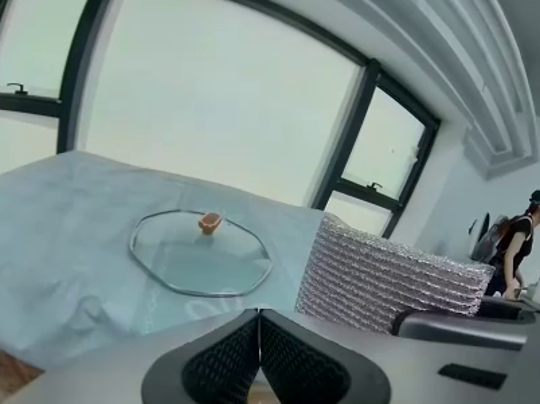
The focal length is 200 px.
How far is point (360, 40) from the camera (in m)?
0.970
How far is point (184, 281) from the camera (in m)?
0.314
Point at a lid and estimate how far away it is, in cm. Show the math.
Pixel: (202, 258)
Edges: (130, 237), (268, 274)
Span in pixels = √((268 − 130)² + (274 − 237)²) = 143 px
Physical span ≈ 29.3 cm
Distance from the camera = focal length × physical span / span in pixels = 200 × 29.3 / 143 = 41.0 cm
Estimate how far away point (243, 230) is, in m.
0.573
